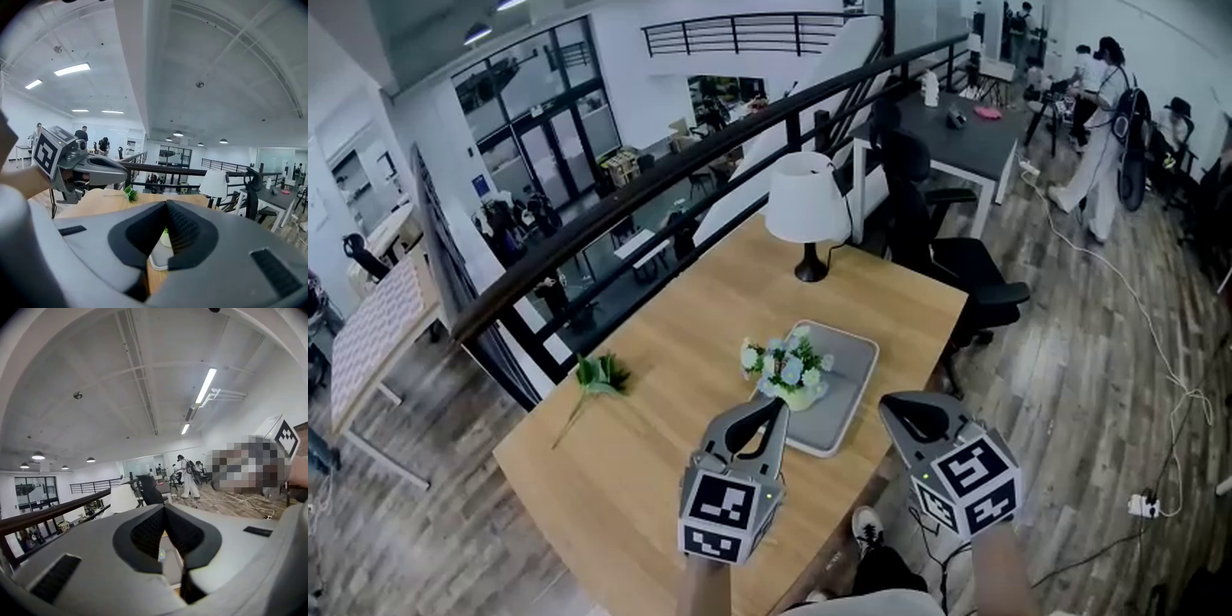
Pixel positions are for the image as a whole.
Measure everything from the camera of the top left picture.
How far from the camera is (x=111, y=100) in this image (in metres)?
4.107

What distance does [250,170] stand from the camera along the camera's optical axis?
19.13 inches

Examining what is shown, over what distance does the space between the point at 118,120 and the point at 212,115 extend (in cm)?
487.4

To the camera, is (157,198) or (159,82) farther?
(159,82)

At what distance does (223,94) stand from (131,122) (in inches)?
176.15

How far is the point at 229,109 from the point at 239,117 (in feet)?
2.740

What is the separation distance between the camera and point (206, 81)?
1851 millimetres

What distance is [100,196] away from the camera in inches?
28.14

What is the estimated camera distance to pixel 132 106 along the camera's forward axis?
4292 millimetres

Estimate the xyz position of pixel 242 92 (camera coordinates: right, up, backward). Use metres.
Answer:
(2.641, 1.923, -1.656)

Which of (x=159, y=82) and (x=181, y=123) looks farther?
(x=181, y=123)

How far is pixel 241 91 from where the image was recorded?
163.9cm

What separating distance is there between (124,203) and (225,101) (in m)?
4.005

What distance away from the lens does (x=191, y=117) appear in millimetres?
4157

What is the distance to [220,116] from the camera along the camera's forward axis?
3362mm

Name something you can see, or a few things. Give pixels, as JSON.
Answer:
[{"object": "pot", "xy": [165, 237]}]

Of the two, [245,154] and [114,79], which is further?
[245,154]

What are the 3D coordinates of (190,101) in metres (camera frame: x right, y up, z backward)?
(1.393, 2.056, -3.055)
